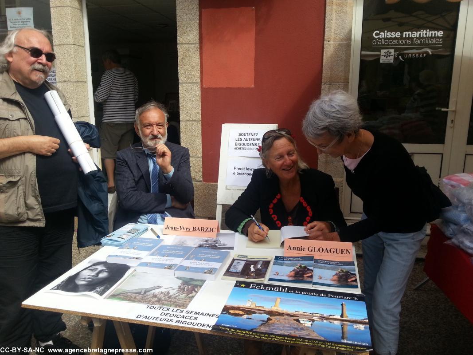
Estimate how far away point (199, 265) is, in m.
1.61
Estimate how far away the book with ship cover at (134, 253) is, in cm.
177.5
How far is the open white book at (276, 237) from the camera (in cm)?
192.5
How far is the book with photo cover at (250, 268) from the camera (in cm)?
161.3
